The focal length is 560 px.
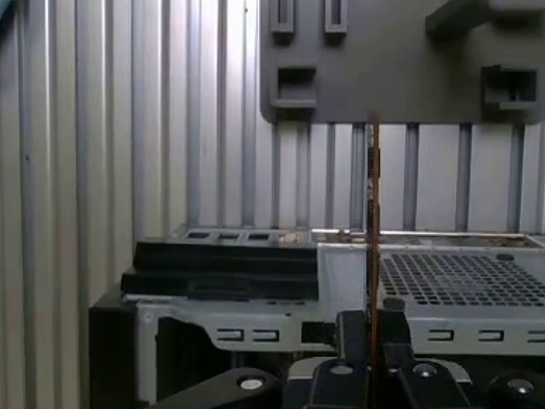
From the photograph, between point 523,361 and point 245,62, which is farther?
point 245,62

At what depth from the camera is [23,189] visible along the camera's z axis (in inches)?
16.43

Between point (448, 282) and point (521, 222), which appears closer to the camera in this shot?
point (448, 282)

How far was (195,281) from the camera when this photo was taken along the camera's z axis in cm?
26.3

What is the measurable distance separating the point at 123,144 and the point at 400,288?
0.229 m

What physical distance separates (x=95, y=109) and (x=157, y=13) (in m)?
0.080

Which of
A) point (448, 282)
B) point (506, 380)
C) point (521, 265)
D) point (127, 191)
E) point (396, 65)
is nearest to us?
point (506, 380)

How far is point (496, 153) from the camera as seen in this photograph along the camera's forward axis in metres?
0.392

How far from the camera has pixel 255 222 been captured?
1.344 ft

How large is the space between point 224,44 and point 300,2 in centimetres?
6.1

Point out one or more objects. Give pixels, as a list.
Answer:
- memory stick [373,198]

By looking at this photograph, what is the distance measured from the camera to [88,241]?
0.418 m

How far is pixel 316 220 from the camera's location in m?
0.407

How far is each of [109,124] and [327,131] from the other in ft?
0.511

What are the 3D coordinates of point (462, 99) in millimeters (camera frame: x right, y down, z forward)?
(135, -75, 382)

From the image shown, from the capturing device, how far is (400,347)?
138 mm

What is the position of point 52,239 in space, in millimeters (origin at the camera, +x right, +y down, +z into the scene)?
(-157, 24, 420)

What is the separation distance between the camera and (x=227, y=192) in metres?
0.407
